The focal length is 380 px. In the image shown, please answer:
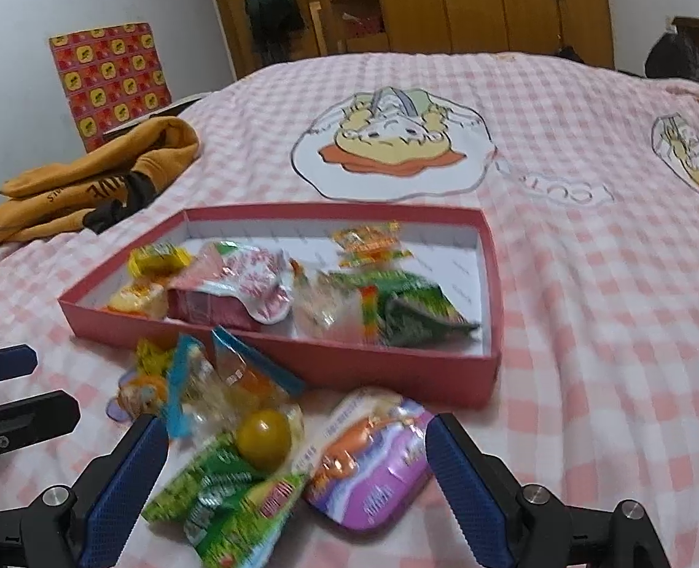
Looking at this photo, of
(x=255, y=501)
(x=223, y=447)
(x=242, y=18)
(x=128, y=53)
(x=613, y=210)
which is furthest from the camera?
(x=242, y=18)

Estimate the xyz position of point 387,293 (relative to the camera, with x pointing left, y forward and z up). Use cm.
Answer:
(-1.9, 18.8, -0.5)

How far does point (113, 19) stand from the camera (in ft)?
5.203

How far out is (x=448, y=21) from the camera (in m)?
2.039

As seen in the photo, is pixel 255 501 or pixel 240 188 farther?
pixel 240 188

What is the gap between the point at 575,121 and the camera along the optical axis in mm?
480

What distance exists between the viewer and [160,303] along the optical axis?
231 millimetres

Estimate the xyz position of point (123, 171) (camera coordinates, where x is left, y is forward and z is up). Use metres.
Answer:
(0.362, 0.520, 0.193)

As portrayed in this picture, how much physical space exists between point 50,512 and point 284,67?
0.914 m

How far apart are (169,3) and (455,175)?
2.975 m

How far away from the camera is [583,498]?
0.361 ft

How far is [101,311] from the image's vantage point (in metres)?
0.195

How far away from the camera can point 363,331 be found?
0.164 metres

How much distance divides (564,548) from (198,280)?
20.3cm

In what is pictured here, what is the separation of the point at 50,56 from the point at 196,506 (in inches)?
87.84

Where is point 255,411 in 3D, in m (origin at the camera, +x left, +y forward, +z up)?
(0.042, 0.160, -0.057)

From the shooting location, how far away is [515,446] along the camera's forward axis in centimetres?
14.3

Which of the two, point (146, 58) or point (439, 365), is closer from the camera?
point (439, 365)

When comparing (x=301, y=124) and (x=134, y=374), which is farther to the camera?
(x=301, y=124)

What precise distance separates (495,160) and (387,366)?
33.2 cm

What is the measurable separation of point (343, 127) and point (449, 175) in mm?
208

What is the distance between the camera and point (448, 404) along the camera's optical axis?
16.2cm

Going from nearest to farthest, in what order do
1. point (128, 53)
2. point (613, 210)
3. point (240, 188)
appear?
1. point (613, 210)
2. point (240, 188)
3. point (128, 53)
